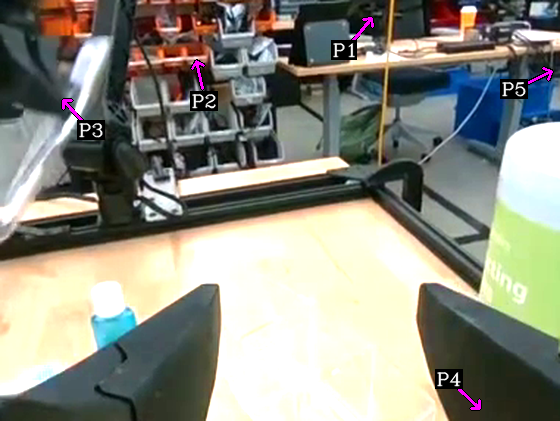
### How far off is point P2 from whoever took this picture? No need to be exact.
roughly 2.1 metres

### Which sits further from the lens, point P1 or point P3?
point P1

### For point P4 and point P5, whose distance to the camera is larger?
point P5

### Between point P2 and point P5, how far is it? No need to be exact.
roughly 2.2 metres

